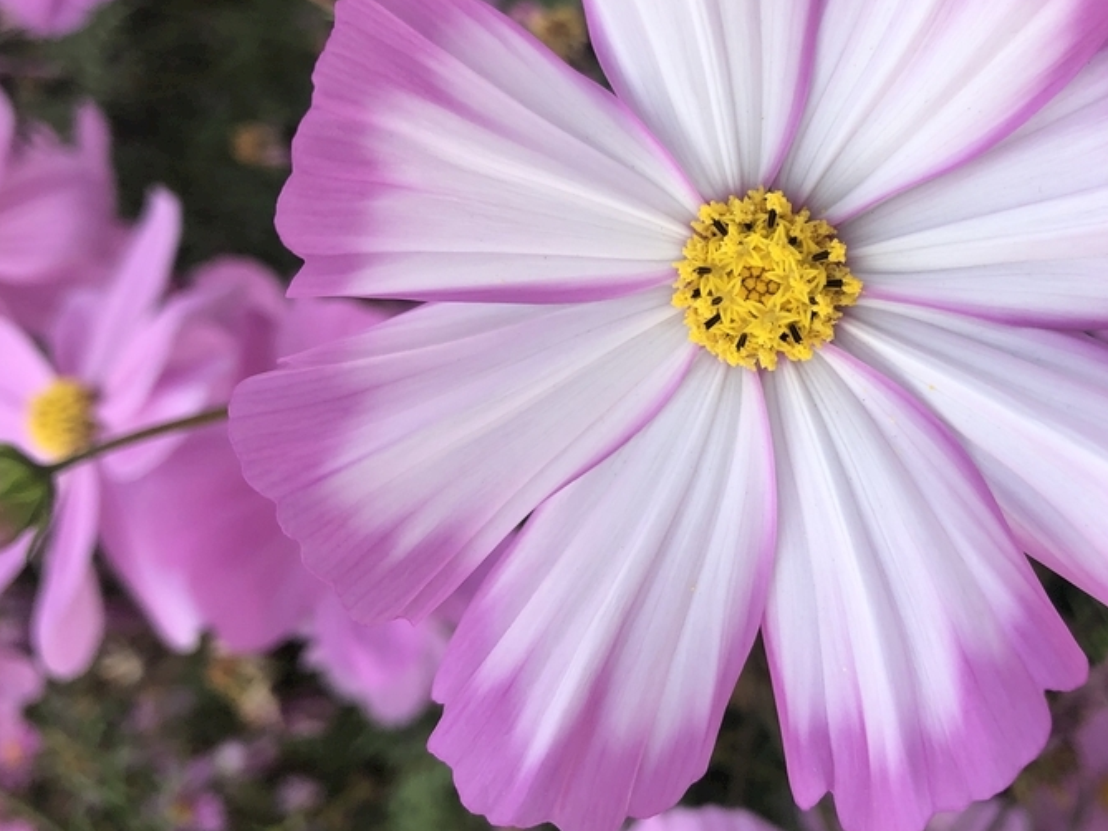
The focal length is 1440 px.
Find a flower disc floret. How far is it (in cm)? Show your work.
Position in the image: (762, 280)
Edges: (693, 234), (833, 328)
Size in pixels = sqrt((833 - 693)^2 + (328 - 234)^2) = 169 px
Physical size: about 1.2 cm
Depth = focal length * physical size / size in pixels = 1440 * 1.2 / 169 = 10.2 cm
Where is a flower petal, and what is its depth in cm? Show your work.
Position in the image: (896, 610)
Edges: (835, 350), (943, 806)
Size in pixels = sqrt((943 - 835)^2 + (806 - 350)^2) = 469 px
Physical size: about 3.2 cm
Depth = focal length * physical size / size in pixels = 1440 * 3.2 / 469 = 9.8 cm
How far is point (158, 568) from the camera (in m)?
0.146
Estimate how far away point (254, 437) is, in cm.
9.3
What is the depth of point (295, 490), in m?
0.094
